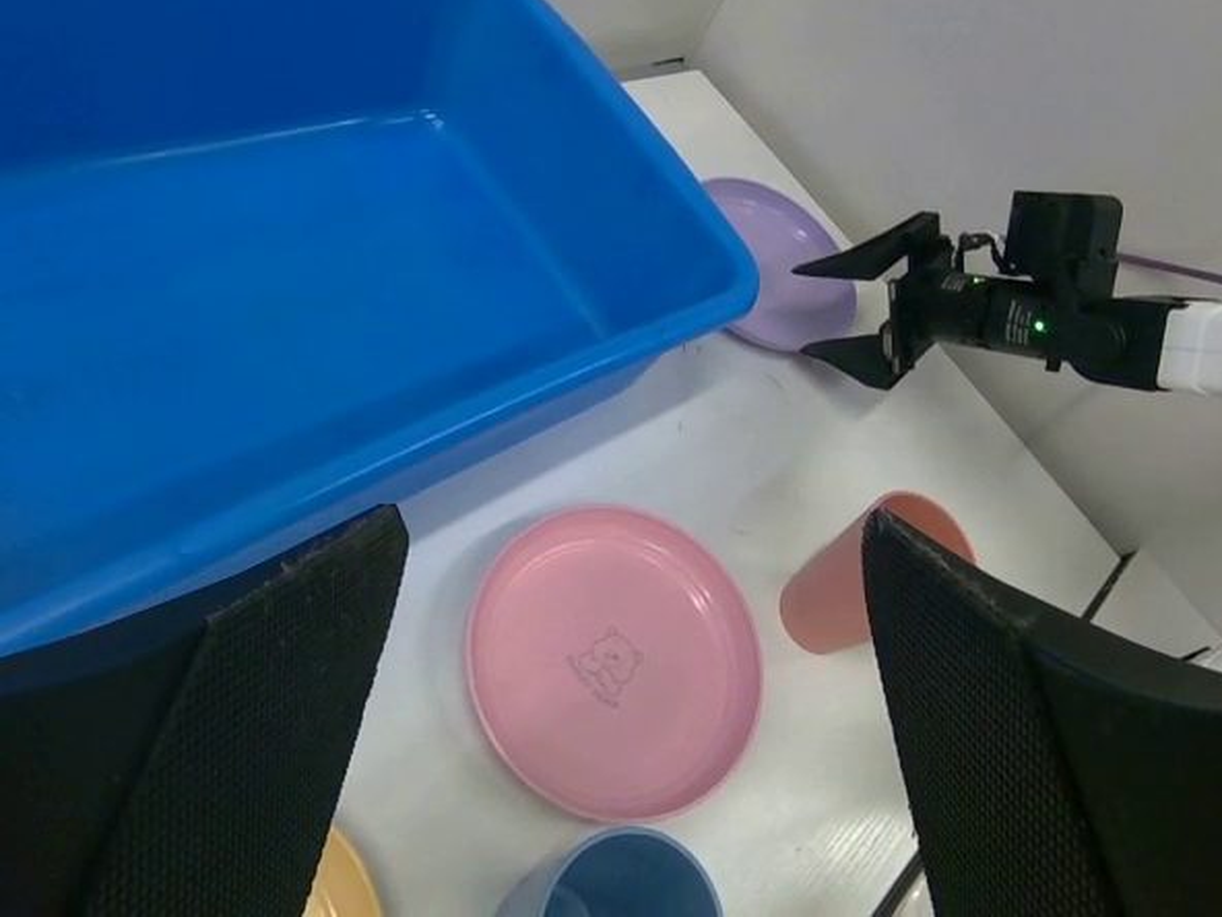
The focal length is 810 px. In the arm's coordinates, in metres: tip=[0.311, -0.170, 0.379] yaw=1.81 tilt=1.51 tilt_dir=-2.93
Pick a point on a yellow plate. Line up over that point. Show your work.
Yellow plate: at (341, 887)
Spot straight below the gripper: (370, 831)
Gap right in the picture ≈ -0.010 m
Gap up in the picture ≈ -0.027 m
Picture right, in the arm's axes = (cos(yaw), sin(yaw)) = (cos(1.81), sin(1.81)) = (-0.237, 0.972)
Picture up, in the arm's axes = (-sin(yaw), cos(yaw)) = (-0.972, -0.237)
Move = gap right × picture right + gap up × picture up = -0.010 × (-0.237, 0.972) + (-0.027) × (-0.972, -0.237) = (0.029, -0.003) m
Target = tip + move = (0.311, -0.170) + (0.029, -0.003) = (0.340, -0.173) m
Distance to move = √(0.029² + (-0.003)²) = 0.029 m
Already lined up (within 0.02 m)? 0.029 ≥ 0.02, so no
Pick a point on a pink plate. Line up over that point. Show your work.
Pink plate: at (612, 637)
Spot straight below the gripper: (370, 831)
Gap right in the picture ≈ 0.127 m
Gap up in the picture ≈ 0.124 m
Picture right, in the arm's axes = (cos(yaw), sin(yaw)) = (cos(1.81), sin(1.81)) = (-0.237, 0.972)
Picture up, in the arm's axes = (-sin(yaw), cos(yaw)) = (-0.972, -0.237)
Move = gap right × picture right + gap up × picture up = 0.127 × (-0.237, 0.972) + 0.124 × (-0.972, -0.237) = (-0.151, 0.094) m
Target = tip + move = (0.311, -0.170) + (-0.151, 0.094) = (0.160, -0.076) m
Distance to move = √((-0.151)² + 0.094²) = 0.178 m
Already lined up (within 0.02 m)? 0.178 ≥ 0.02, so no
